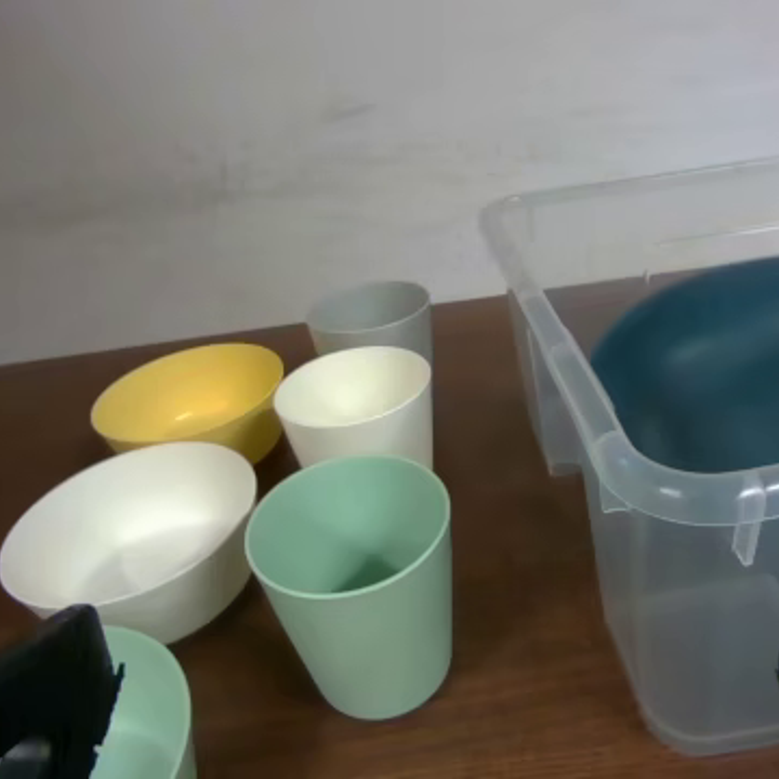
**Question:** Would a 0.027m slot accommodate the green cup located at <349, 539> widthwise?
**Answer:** No

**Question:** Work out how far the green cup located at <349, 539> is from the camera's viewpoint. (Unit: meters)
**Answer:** 0.296m

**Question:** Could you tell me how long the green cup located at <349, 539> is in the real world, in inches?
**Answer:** 3.8in

